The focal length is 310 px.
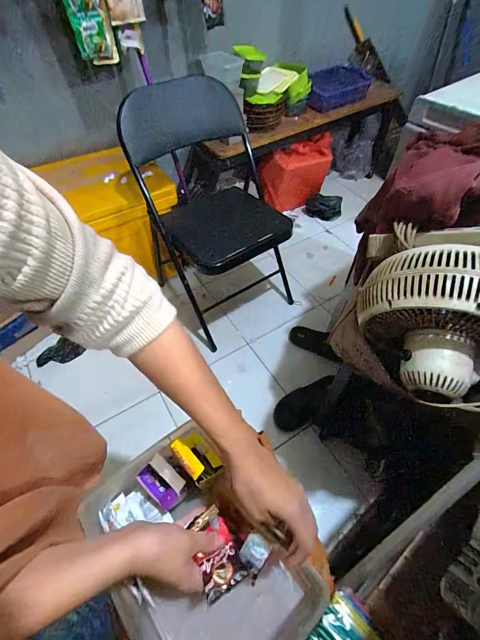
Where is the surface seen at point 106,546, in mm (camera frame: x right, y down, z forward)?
(-126, 214, 290)

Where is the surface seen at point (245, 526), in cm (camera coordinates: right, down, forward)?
(0.7, 25.5, 37.8)

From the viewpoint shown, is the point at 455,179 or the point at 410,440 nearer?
the point at 455,179

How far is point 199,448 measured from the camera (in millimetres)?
410

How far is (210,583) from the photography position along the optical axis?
31.6cm

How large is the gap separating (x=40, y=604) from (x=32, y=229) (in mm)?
297

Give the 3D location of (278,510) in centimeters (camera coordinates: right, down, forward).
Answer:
(4.0, 19.8, 31.8)

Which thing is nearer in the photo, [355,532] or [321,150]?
[355,532]

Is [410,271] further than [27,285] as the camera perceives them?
Yes

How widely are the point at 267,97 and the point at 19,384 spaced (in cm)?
160.3

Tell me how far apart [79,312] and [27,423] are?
0.128 meters

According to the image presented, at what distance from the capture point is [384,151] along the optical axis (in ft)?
6.214

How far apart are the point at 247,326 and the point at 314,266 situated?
534mm

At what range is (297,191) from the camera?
177.5cm

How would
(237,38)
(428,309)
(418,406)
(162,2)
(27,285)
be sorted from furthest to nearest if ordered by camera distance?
(237,38), (162,2), (418,406), (428,309), (27,285)

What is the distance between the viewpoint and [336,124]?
67.34 inches

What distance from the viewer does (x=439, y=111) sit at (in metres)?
0.621

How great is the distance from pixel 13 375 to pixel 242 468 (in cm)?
23.4

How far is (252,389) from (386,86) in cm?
174.4

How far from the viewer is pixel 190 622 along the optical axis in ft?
1.284

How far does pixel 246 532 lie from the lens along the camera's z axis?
0.376 m

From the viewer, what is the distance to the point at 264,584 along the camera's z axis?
1.356 ft

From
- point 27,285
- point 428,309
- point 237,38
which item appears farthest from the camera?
point 237,38
